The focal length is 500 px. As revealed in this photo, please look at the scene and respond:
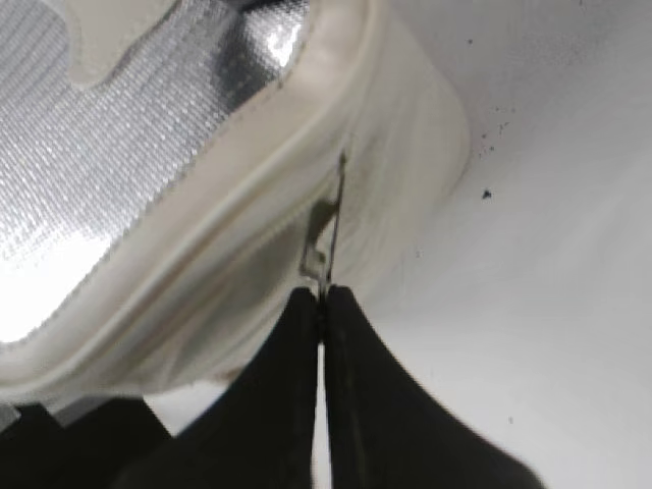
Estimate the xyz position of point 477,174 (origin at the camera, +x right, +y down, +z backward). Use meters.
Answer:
(0.057, -0.020, -0.193)

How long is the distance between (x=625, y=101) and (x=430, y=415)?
0.498 feet

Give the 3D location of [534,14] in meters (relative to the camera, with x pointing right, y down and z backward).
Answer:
(0.077, -0.079, -0.188)

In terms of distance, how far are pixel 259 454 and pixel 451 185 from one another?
0.153 metres

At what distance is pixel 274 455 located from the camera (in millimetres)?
61

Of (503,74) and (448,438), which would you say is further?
(503,74)

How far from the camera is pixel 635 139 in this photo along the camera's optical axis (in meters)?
0.171

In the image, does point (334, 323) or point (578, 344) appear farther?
point (578, 344)

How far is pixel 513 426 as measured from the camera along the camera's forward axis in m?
0.183

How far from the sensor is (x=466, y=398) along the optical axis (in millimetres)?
190

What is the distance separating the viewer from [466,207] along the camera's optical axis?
194 mm

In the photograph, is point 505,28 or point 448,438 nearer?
point 448,438

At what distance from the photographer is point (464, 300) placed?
0.631 ft

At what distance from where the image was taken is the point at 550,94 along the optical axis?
0.602 ft

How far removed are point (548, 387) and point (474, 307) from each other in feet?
0.120

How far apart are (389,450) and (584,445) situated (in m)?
0.145

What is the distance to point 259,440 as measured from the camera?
64 millimetres

